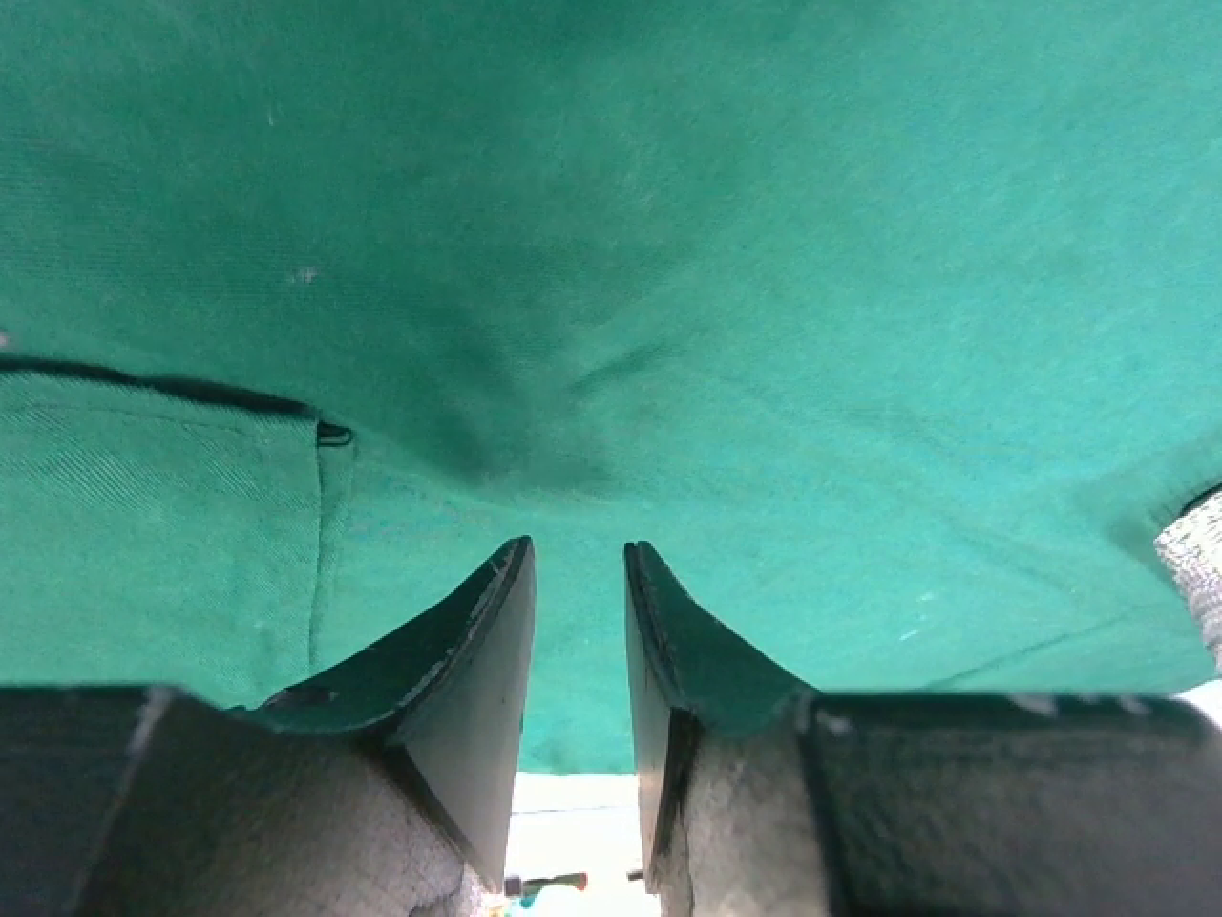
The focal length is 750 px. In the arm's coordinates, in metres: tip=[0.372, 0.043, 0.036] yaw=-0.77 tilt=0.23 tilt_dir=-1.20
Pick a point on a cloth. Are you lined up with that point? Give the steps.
Cloth: at (825, 297)
Going straight down, the gripper lands at: (564, 469)
Error right in the picture ≈ 0.047 m
Error up in the picture ≈ 0.042 m
Picture right, in the arm's axes = (cos(yaw), sin(yaw)) = (cos(-0.77), sin(-0.77)) = (0.718, -0.696)
Picture up, in the arm's axes = (-sin(yaw), cos(yaw)) = (0.696, 0.718)
Move = error right × picture right + error up × picture up = 0.047 × (0.718, -0.696) + 0.042 × (0.696, 0.718) = (0.063, -0.003) m
New position = tip + move = (0.372, 0.043) + (0.063, -0.003) = (0.435, 0.040) m
Distance to move = √(0.063² + (-0.003)²) = 0.063 m
Lined up (within 0.02 m)? 0.063 ≥ 0.02, so no
